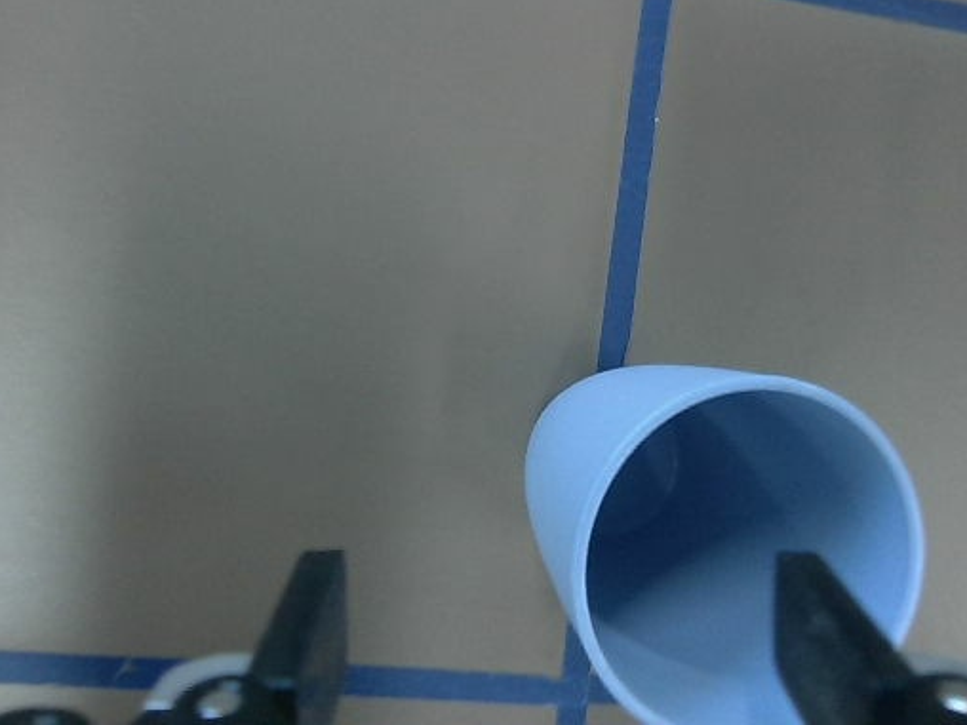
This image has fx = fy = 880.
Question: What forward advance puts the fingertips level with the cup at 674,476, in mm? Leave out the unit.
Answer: 122

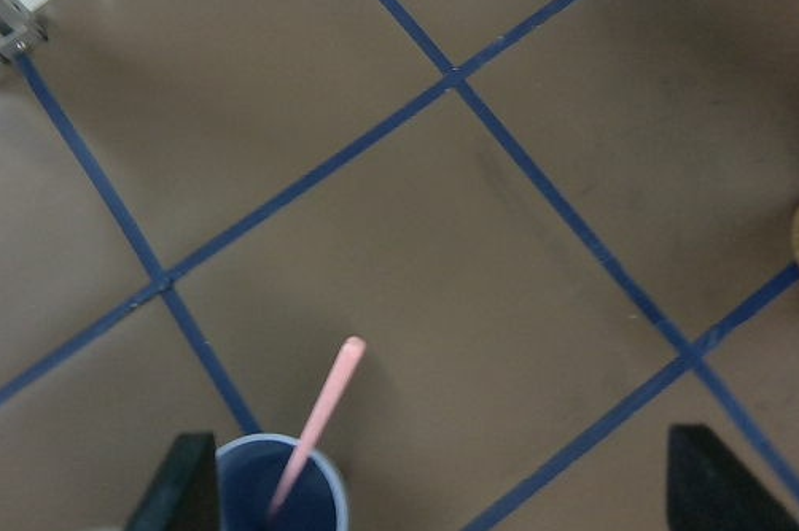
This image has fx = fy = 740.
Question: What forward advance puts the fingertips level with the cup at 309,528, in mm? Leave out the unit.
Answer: 253

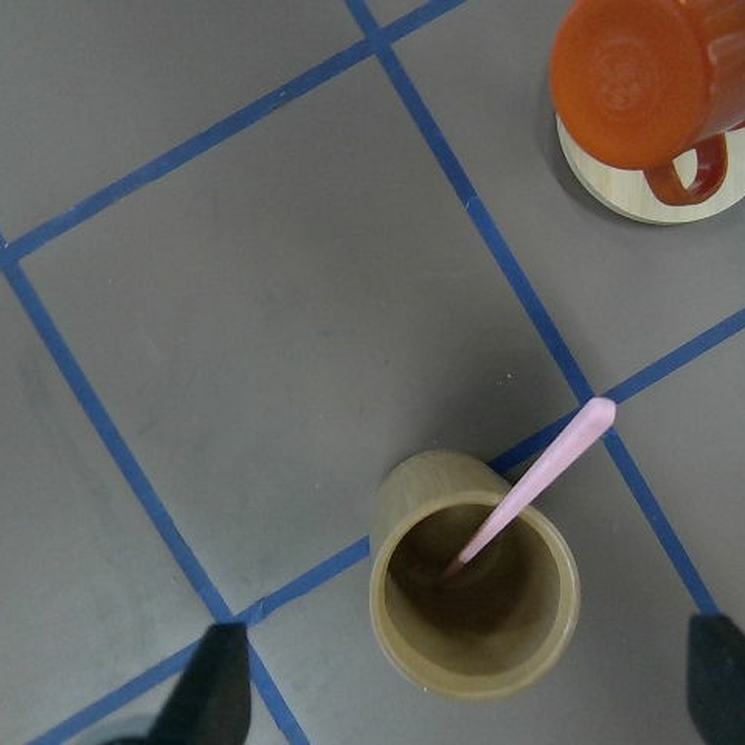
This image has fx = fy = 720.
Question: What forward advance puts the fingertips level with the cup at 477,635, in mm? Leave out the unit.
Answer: 160

